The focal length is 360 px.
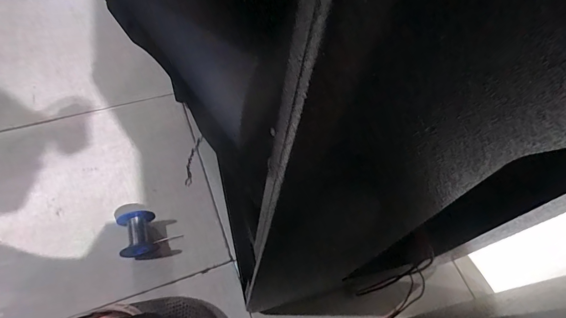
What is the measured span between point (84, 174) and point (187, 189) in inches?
7.42

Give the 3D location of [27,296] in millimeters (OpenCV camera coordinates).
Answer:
(-408, 219, 579)

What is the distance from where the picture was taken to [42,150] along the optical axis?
67.8cm

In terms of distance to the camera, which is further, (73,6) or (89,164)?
(73,6)

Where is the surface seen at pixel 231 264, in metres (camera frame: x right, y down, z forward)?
(-0.091, 0.186, 0.641)

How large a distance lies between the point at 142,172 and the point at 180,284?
219 millimetres

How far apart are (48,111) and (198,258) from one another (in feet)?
1.368

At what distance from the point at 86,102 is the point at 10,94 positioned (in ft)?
0.490

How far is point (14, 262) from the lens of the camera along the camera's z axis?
59.3 cm

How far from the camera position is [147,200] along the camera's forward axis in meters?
0.667

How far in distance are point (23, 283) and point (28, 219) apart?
104 millimetres

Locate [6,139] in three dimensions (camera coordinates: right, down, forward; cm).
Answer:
(-51.3, -3.6, 67.2)

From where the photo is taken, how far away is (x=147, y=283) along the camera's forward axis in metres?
0.607

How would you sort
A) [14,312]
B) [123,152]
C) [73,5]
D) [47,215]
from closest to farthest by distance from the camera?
[14,312]
[47,215]
[123,152]
[73,5]

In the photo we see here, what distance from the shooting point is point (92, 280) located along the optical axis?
59.8cm

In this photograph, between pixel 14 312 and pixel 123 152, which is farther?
pixel 123 152

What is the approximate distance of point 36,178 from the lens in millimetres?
648

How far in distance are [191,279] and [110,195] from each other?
0.214 metres

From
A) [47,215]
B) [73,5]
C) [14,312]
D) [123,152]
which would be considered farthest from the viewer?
[73,5]

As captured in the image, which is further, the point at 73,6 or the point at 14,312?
the point at 73,6

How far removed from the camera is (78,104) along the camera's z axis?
72.5 centimetres

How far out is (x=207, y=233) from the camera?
65.3cm

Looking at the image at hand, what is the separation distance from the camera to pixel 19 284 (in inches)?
22.94
